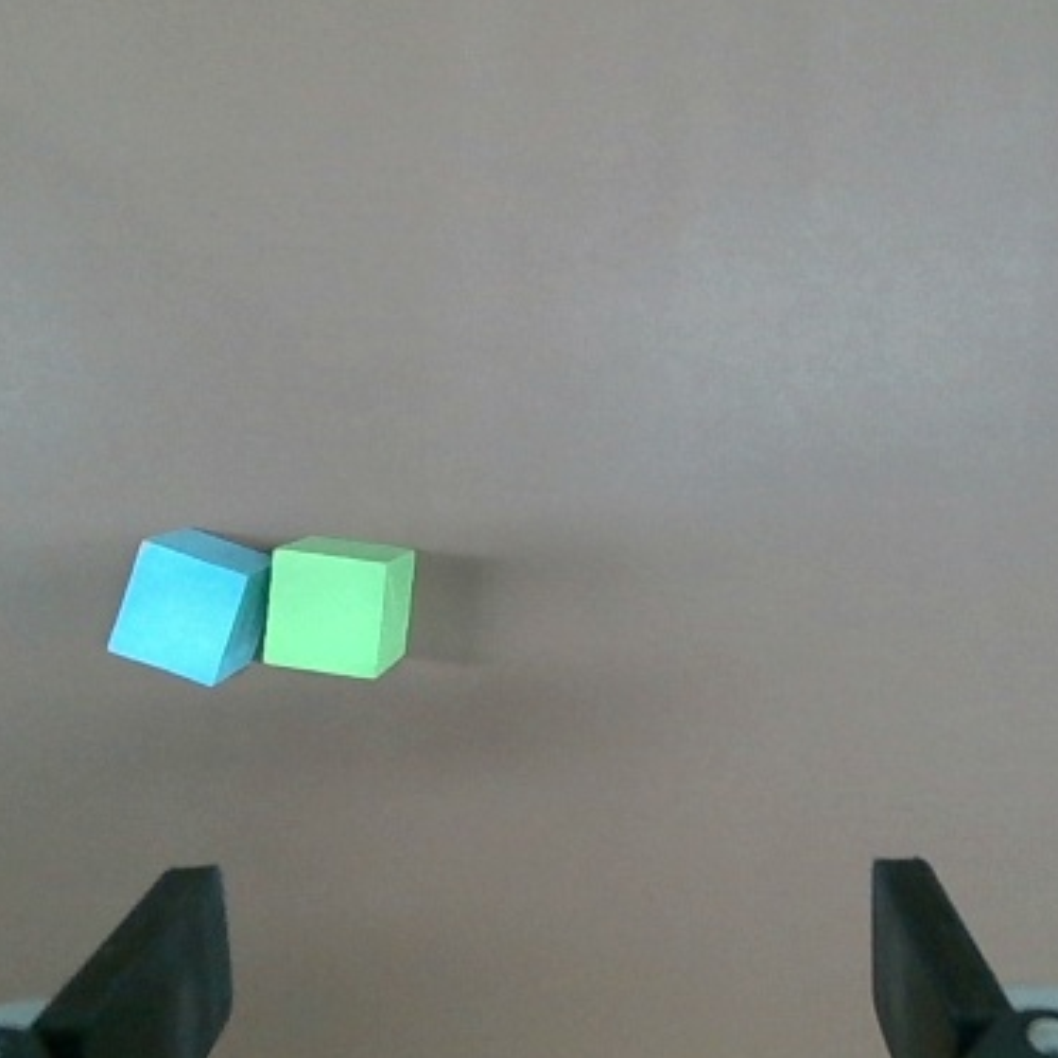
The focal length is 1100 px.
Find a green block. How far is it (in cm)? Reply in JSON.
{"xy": [338, 608], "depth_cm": 55.6}
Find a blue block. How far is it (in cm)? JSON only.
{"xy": [194, 608], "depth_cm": 55.9}
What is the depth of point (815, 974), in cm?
62.1
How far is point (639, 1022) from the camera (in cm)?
62.5
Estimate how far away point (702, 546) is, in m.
0.611
